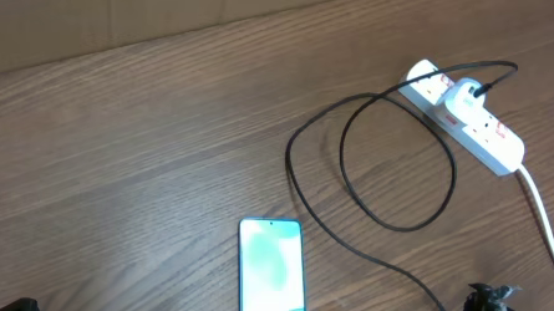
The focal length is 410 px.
closer to camera (the surface at (416,281) vs the surface at (333,37)) ... the surface at (416,281)
the surface at (113,159) depth value ... 448mm
distance from the surface at (340,179) to the surface at (230,256) ... 178mm
distance from camera to the surface at (174,260) ... 433mm
camera range to the surface at (340,179) ... 536mm
depth of the surface at (230,256) ... 455mm
